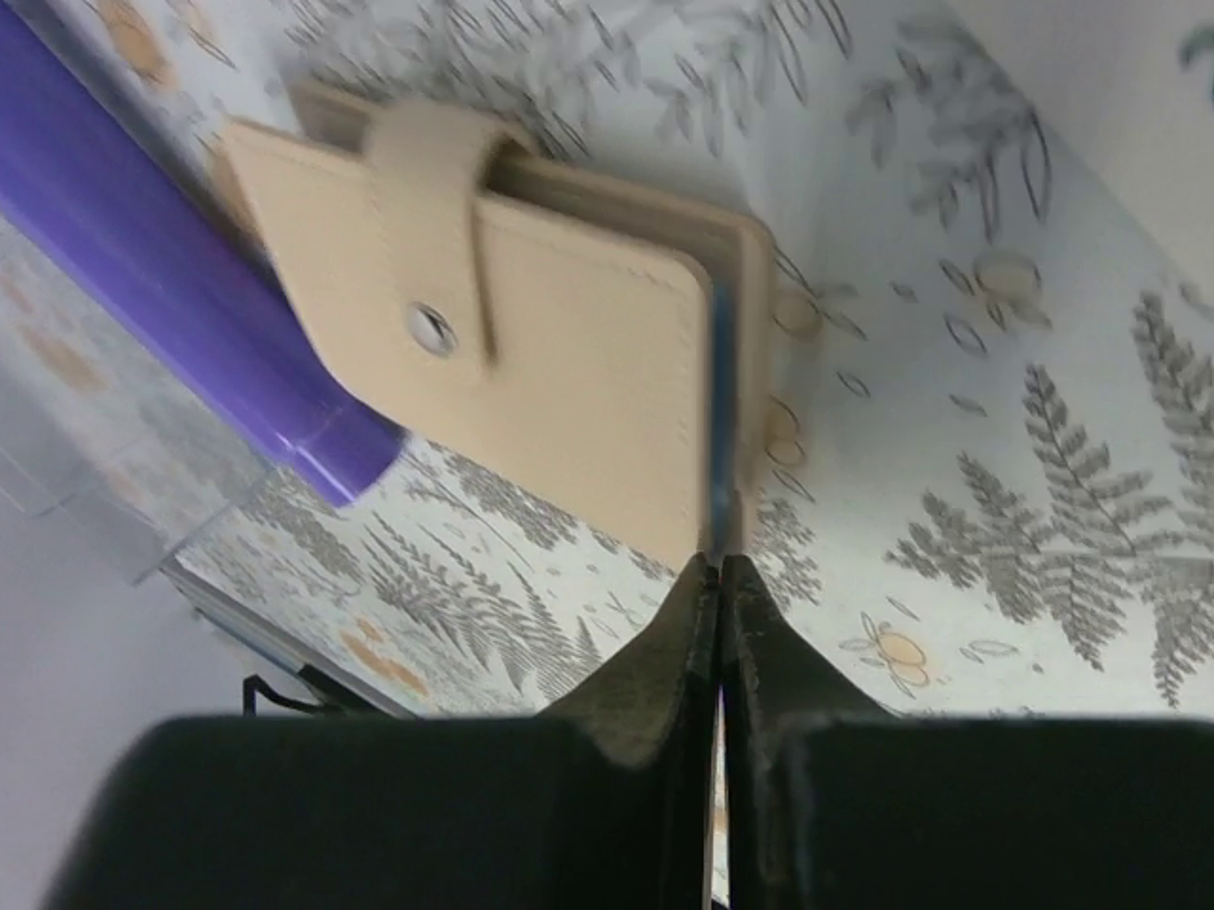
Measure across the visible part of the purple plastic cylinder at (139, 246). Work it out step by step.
Actual size ≈ 3.2 cm
Endpoints: (95, 295), (189, 194)
Size in pixels = sqrt((189 - 95)^2 + (295 - 194)^2) = 138 px
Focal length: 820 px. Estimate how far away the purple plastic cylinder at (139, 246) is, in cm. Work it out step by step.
Distance from the camera = focal length * actual size / size in pixels = 820 * 3.2 / 138 = 19.0 cm
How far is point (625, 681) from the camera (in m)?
0.086
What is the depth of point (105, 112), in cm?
19.1
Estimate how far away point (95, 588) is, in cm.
65.9
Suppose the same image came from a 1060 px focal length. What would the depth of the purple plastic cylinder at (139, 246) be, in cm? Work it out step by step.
Distance from the camera = focal length * actual size / size in pixels = 1060 * 3.2 / 138 = 24.6 cm
